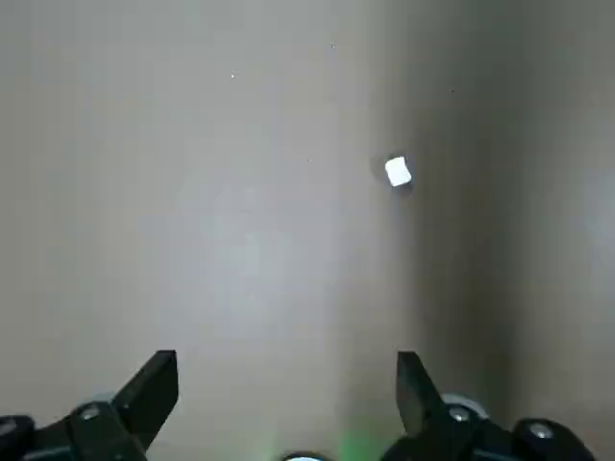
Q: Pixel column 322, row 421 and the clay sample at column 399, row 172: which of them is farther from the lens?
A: Pixel column 322, row 421
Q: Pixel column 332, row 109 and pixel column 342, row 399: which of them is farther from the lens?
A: Pixel column 342, row 399
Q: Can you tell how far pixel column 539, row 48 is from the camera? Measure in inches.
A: Approximately 21.3 inches
